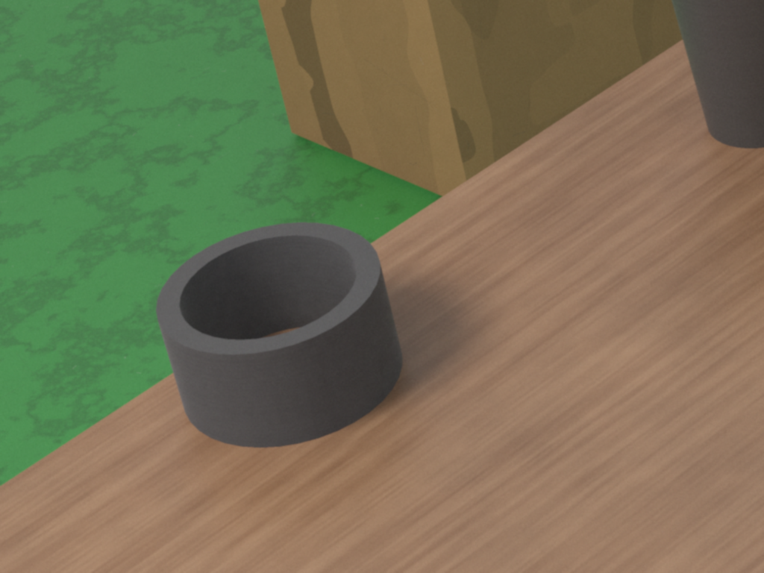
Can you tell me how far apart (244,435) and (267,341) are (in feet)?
0.151

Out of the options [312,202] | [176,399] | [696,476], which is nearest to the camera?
[696,476]

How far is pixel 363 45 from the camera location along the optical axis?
8.652 ft

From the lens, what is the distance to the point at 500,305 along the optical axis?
1201mm

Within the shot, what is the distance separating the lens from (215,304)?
1196 millimetres

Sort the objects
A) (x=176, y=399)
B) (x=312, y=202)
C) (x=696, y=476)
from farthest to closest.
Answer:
1. (x=312, y=202)
2. (x=176, y=399)
3. (x=696, y=476)

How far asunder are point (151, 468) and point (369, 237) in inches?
58.82

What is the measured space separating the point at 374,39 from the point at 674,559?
1619 millimetres

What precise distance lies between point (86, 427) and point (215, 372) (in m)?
1.353

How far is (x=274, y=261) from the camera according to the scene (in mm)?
1199

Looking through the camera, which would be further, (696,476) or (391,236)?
(391,236)

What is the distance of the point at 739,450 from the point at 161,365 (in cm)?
148.4

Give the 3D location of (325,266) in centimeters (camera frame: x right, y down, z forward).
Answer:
(-2.4, -0.9, 119.3)

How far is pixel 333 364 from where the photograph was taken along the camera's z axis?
1133mm

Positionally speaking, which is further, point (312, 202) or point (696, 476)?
point (312, 202)

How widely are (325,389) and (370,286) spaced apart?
0.155ft

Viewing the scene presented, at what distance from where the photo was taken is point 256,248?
119.5 cm

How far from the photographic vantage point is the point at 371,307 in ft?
3.746

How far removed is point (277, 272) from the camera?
1.202 m

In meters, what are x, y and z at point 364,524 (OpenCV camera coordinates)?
(-0.007, 0.094, 1.093)

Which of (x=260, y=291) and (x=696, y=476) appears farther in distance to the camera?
(x=260, y=291)

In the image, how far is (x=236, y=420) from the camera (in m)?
1.145

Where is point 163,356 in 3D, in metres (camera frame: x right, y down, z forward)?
(-0.200, 0.064, 2.541)
